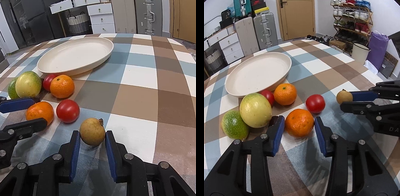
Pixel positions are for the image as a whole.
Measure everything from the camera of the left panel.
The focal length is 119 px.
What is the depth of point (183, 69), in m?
0.214
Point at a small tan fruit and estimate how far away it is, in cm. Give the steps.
Location: (92, 131)
Edge pixels: (92, 117), (92, 146)
Span in pixels = 146 − 117 = 29 px
Real span ≈ 3.0 cm
Depth = focal length × real span / span in pixels = 119 × 3.0 / 29 = 12.3 cm
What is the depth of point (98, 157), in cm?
13.6
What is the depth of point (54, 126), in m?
0.178
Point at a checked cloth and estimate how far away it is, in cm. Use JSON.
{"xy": [164, 80], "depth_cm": 20.1}
